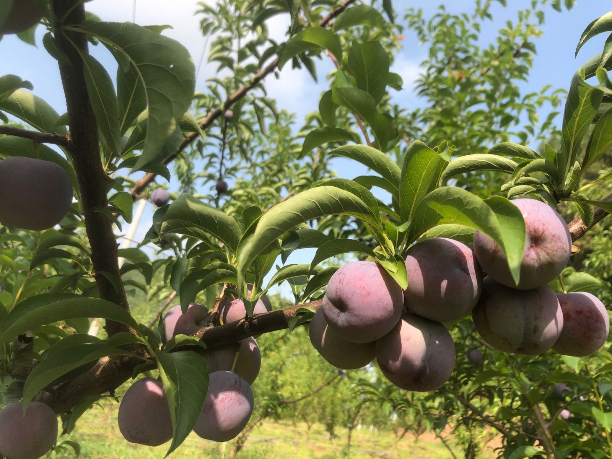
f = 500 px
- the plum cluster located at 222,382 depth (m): 0.39
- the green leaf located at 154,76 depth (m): 0.30
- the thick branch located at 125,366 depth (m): 0.40
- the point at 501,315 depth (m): 0.33
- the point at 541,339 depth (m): 0.32
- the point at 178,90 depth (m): 0.30
